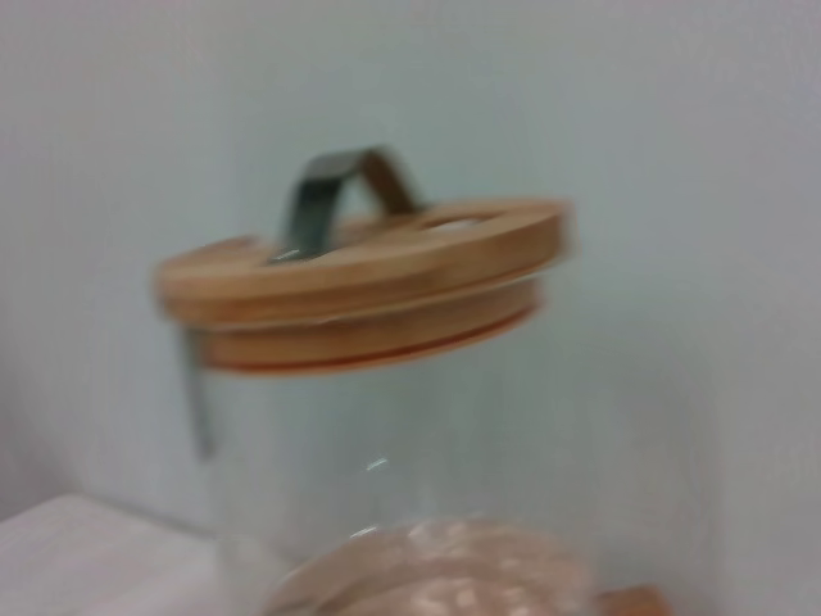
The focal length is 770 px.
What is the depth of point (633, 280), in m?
0.406
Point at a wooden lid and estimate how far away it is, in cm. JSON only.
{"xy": [377, 272], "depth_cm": 25.3}
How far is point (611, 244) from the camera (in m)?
0.407
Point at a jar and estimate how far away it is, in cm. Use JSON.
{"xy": [398, 448], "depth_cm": 54.4}
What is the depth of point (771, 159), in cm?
34.5
